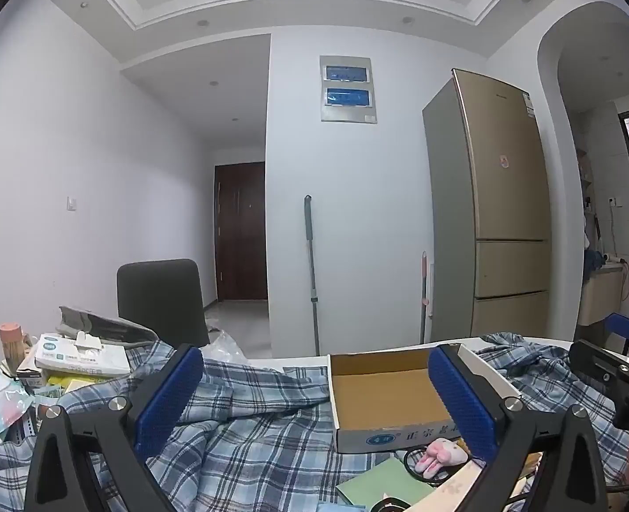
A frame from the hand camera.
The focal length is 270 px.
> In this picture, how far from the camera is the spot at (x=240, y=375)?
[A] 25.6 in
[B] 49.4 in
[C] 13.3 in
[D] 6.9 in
[C]
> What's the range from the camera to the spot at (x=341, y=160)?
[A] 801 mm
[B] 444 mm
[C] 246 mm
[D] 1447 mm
[D]
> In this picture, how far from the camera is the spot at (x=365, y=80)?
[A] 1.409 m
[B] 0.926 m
[A]
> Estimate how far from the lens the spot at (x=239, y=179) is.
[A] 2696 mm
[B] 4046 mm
[B]
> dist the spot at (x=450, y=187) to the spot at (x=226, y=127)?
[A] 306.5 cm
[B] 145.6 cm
[A]
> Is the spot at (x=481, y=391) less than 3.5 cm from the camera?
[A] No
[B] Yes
[A]
